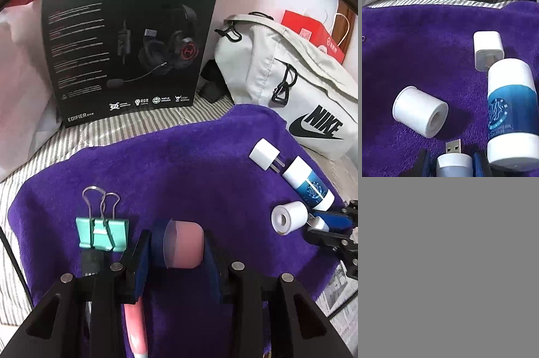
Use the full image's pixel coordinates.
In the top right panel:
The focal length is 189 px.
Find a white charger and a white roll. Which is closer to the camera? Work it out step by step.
White charger: at (488, 49), depth: about 15.2 cm
White roll: at (420, 111), depth: about 12.5 cm
Comparison: 12.5 < 15.2
Answer: white roll
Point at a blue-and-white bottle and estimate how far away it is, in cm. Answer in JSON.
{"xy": [514, 113], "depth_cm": 10.7}
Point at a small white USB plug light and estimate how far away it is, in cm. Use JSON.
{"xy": [455, 172], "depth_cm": 10.7}
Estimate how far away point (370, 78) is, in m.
0.19
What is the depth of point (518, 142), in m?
0.10
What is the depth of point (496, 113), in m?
0.11
